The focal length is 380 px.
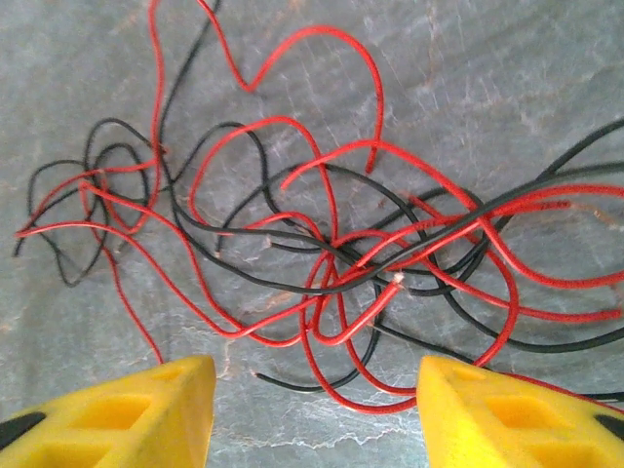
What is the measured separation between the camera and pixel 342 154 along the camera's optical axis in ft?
0.68

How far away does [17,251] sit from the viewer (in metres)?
0.36

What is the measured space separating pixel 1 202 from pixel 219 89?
0.32 meters

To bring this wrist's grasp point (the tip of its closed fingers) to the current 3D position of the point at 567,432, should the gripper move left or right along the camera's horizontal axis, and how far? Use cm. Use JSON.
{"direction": "right", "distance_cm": 3.9}

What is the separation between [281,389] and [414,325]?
91 mm

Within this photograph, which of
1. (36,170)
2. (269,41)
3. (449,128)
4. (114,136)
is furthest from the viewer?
(36,170)

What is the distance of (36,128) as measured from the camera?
373 millimetres

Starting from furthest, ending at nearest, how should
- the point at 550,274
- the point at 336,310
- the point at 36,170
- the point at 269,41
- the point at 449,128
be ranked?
the point at 36,170, the point at 269,41, the point at 336,310, the point at 449,128, the point at 550,274

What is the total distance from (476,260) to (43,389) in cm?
39.6

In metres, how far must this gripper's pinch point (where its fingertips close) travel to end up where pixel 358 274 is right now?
0.09

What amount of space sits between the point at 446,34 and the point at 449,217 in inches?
3.57

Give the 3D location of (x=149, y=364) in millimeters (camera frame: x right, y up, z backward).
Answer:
(-123, -99, -280)

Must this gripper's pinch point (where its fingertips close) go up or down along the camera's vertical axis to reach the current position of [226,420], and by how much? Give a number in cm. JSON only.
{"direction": "down", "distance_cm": 8.6}

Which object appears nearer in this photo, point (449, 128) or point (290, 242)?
point (449, 128)

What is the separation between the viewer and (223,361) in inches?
9.67

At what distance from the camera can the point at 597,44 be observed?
15.4 cm

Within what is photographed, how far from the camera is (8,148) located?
15.76 inches

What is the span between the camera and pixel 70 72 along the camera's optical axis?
1.132 ft

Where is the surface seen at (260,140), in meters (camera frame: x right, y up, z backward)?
(-0.034, 0.056, -0.237)

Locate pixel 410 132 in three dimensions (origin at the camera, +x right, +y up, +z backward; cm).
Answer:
(4.8, 4.9, -19.1)

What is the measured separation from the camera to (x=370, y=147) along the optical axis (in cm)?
19.9

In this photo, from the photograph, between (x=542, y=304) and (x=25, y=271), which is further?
(x=25, y=271)

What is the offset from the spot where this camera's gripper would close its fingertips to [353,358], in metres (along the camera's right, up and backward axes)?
(0.018, -0.026, -0.089)

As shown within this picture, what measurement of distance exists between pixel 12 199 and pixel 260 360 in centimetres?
34.3

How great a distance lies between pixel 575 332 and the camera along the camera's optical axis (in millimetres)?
155

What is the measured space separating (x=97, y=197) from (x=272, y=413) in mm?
226

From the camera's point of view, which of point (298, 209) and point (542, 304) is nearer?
point (542, 304)
